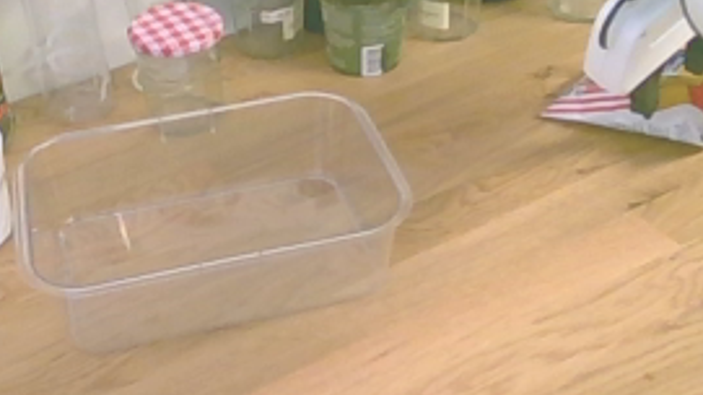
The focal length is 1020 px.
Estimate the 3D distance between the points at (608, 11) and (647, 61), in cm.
5.3
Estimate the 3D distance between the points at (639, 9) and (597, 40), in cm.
3.5
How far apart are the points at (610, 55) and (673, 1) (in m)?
0.052
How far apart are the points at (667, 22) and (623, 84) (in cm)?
5.0
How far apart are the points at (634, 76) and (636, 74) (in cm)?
0.3
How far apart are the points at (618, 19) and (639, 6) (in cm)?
1.9
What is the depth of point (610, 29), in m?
0.677
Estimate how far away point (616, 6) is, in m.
0.667
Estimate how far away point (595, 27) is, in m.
0.697
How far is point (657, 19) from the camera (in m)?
0.677
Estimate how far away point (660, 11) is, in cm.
67.6
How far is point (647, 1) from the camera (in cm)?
68.0
